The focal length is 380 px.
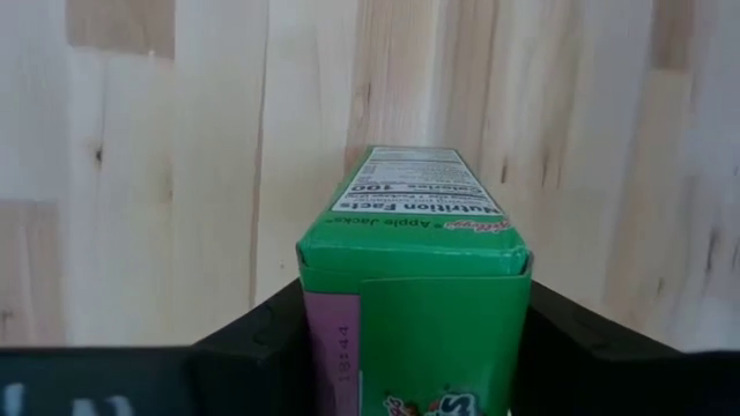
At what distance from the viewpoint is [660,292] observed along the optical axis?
0.862 feet

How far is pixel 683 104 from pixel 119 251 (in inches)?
13.88

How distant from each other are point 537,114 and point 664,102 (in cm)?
9.2

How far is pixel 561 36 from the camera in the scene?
224mm

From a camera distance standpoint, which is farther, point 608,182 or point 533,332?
point 608,182

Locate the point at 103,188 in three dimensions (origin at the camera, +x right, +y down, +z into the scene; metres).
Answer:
(-0.137, -0.011, 0.191)

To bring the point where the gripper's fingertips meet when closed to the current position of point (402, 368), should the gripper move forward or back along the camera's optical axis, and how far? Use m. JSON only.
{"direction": "back", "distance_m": 0.041}

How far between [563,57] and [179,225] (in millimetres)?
242

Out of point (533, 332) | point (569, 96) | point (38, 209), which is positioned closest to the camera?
point (533, 332)

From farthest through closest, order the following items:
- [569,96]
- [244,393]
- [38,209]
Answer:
[569,96] > [38,209] > [244,393]

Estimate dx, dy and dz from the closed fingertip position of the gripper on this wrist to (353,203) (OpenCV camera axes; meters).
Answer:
(-0.015, -0.020, -0.026)

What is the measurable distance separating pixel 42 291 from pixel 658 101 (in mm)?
375

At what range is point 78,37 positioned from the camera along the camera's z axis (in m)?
0.18

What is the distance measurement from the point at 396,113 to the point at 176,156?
0.393 feet

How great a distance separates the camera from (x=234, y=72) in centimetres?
19.6

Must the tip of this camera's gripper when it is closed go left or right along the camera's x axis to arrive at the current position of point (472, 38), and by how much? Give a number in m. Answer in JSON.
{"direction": "right", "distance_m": 0.047}

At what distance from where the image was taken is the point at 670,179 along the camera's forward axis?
25.2 cm

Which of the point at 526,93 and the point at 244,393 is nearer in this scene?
the point at 244,393

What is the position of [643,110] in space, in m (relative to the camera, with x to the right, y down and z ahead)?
(0.175, -0.065, 0.241)

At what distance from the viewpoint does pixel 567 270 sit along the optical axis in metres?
0.25

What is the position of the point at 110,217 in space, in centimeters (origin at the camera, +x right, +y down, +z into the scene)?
(-13.5, 0.3, 19.3)

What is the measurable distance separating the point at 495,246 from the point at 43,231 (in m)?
0.22

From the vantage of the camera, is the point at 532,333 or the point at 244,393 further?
the point at 532,333

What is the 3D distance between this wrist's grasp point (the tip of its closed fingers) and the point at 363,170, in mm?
36

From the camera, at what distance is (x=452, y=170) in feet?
0.40

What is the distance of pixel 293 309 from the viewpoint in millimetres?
74

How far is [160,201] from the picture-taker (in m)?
0.20
